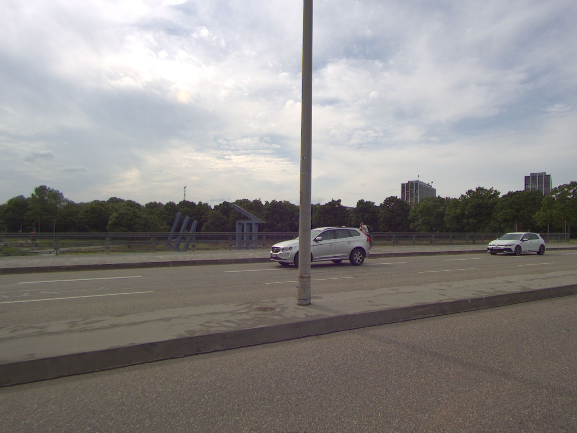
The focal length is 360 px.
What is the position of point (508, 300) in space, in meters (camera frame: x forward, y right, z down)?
(6.40, 4.02, 1.47)

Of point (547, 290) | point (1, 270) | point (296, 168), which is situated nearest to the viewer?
point (296, 168)

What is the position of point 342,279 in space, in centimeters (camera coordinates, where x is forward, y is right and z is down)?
(930, 142, 160)

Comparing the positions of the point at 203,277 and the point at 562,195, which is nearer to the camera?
the point at 203,277

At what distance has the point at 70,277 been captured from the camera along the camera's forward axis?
992 cm

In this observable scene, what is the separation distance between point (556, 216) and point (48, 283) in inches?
2944

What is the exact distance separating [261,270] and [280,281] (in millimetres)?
2920

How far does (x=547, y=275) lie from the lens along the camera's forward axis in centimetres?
833

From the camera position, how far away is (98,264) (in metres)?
14.1

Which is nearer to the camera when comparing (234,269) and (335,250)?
(234,269)

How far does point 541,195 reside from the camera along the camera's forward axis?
6394 centimetres

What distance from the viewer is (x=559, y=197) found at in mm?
62248

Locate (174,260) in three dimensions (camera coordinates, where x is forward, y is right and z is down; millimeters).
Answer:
(15533, -4970, 1831)

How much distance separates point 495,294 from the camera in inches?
255

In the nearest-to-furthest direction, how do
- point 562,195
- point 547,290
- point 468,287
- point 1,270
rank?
point 468,287
point 547,290
point 1,270
point 562,195

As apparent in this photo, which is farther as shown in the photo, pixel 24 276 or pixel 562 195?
pixel 562 195

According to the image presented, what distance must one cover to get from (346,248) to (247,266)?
4563 mm

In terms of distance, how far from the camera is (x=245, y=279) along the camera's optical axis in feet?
30.9

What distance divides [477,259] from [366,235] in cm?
526

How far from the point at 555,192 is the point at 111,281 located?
74540 mm

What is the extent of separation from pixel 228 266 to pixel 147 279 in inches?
158

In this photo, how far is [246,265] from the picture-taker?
13785mm

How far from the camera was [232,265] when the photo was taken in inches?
546
